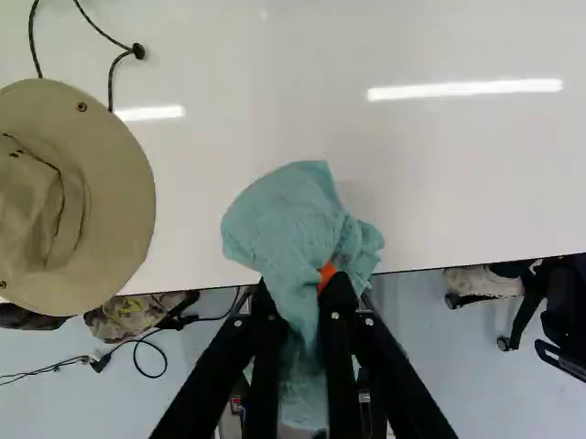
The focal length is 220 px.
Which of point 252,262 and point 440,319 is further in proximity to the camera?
point 440,319

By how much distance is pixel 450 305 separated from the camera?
3.585 feet

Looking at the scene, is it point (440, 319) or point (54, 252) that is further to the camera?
point (440, 319)

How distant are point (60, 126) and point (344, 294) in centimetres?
41.9

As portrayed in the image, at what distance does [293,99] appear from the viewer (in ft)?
0.924

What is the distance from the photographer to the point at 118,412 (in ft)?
3.972

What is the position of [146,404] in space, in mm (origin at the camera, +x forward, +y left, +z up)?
(1202, 862, -998)

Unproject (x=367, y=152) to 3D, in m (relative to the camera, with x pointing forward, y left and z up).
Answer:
(0.287, -0.088, 0.099)

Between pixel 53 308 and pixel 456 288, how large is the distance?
4.287ft

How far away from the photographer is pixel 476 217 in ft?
0.959

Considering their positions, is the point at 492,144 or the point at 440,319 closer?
the point at 492,144

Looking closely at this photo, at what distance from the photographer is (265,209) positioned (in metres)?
0.121

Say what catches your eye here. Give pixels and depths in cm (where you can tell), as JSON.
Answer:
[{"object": "thin dark cord", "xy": [110, 81]}, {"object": "white rectangular tabletop", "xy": [458, 188], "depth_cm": 28.9}, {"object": "crumpled green cloth towel", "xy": [293, 219], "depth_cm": 11.7}]

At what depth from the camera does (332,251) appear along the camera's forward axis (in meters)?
0.127

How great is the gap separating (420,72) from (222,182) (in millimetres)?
293

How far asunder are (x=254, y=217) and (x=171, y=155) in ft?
0.805

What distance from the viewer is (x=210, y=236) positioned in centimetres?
30.0

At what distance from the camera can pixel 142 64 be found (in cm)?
28.3
